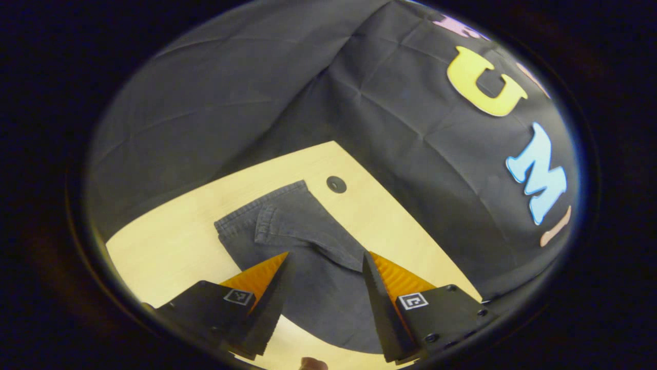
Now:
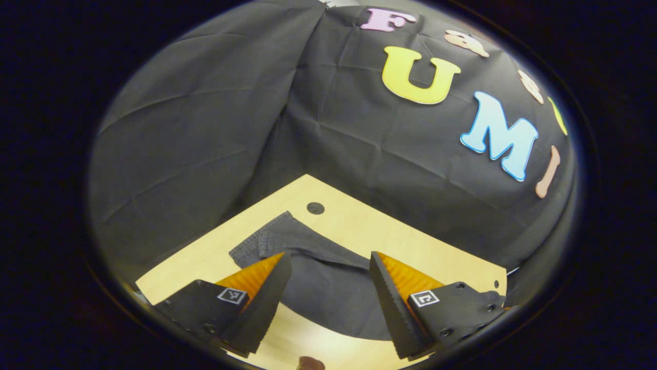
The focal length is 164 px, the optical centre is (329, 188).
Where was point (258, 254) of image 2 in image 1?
[253, 236]
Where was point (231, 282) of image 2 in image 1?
on the gripper
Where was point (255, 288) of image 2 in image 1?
on the gripper
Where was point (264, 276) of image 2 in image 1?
on the gripper
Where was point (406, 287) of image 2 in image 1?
on the gripper
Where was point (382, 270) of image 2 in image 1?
on the gripper
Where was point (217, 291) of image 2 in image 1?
on the gripper
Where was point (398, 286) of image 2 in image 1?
on the gripper
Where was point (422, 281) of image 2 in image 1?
on the gripper
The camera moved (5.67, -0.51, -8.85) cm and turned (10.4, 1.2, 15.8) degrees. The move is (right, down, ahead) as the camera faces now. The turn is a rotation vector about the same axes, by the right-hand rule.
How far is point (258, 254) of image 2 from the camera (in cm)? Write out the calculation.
Match in image 1: (253, 236)
Lens distortion: too large to triangulate
Depth ~ 33.1 cm
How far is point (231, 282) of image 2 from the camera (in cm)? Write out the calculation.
Match in image 1: it moves with the camera, so can't triangulate
Depth ~ 7.7 cm
